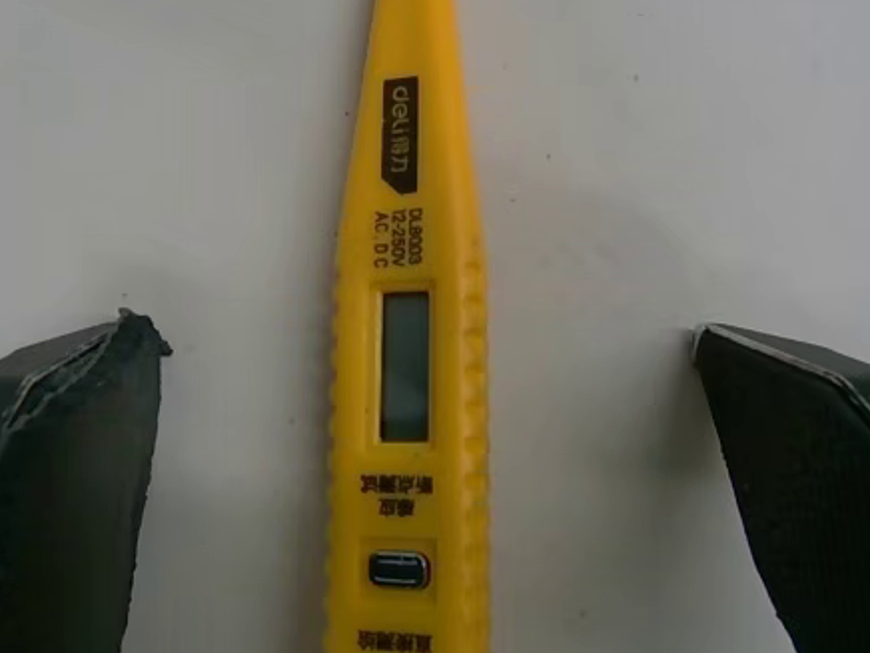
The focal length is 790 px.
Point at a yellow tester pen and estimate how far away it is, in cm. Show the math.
Position in the image: (406, 432)
Edge pixels: (336, 309), (485, 309)
Size in the image = 485 - 336 = 149 px
Real size ~ 1.7 cm
Depth = focal length * real size / size in the image = 790 * 1.7 / 149 = 9.0 cm
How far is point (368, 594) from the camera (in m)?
0.083
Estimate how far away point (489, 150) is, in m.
0.100
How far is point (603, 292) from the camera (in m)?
0.098
